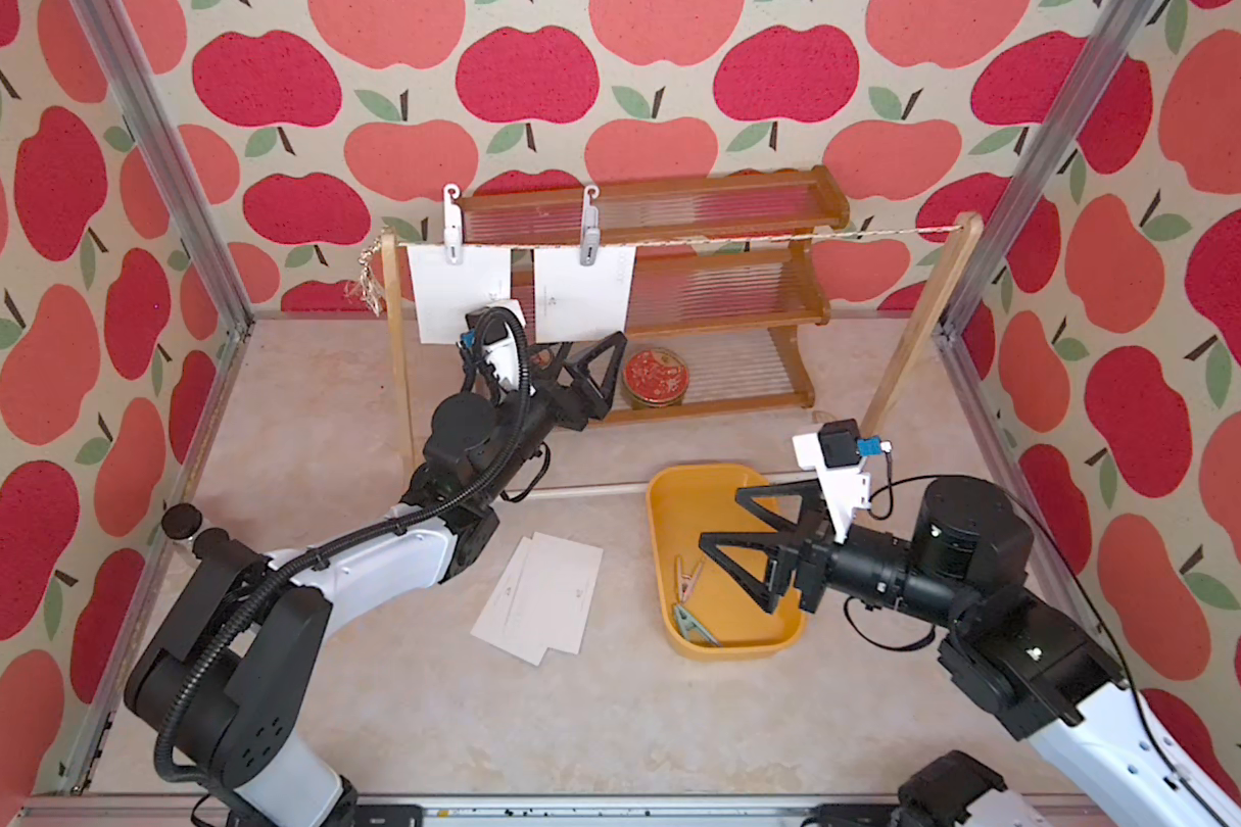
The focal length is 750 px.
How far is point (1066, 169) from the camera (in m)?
1.00
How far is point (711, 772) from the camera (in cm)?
80.5
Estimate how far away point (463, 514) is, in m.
0.68
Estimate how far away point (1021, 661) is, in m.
0.51
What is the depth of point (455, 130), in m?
1.03
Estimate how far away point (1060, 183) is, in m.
1.01
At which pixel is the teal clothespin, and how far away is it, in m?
(685, 623), 0.890 m
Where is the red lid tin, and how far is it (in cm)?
(653, 377), 110.2 cm
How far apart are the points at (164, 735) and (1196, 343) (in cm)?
100.2
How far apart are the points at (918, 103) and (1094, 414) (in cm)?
46.3
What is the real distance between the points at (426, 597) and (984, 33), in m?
0.98
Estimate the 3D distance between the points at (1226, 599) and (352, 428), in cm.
104.8
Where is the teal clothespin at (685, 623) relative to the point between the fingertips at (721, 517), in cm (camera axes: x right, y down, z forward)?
0.6, 16.5, 22.0
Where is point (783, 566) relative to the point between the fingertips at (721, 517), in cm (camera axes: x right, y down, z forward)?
2.7, 2.1, -9.5
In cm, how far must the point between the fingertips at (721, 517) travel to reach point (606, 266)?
25.1
